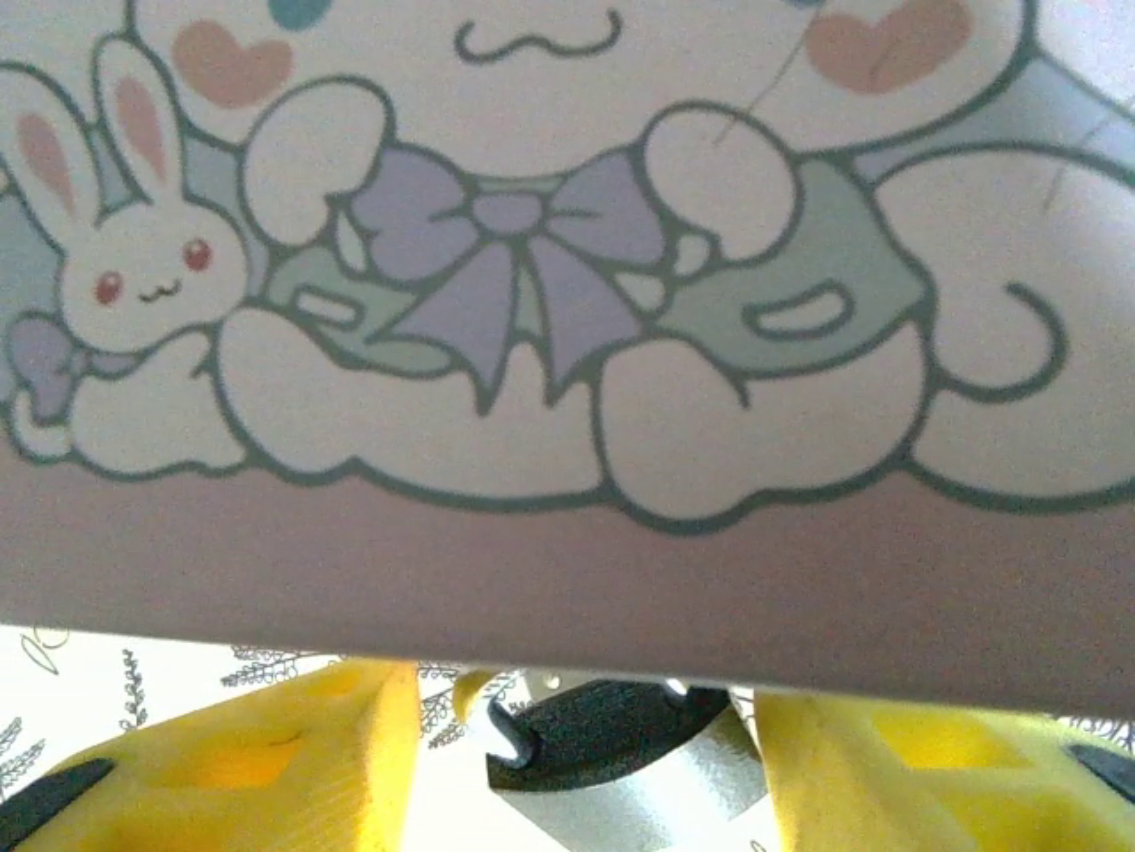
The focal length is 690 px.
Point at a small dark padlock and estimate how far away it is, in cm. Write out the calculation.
Pixel: (603, 732)
Opposite edges: (488, 765), (759, 765)
Apparent size = 759 − 488 = 271 px
Real size ≈ 3.5 cm
Distance = focal length × real size ÷ apparent size = 690 × 3.5 ÷ 271 = 8.9 cm
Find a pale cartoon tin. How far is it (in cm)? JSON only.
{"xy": [532, 267], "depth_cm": 4.3}
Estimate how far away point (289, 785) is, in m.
0.061
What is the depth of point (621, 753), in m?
0.081
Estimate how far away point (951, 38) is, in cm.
4.2
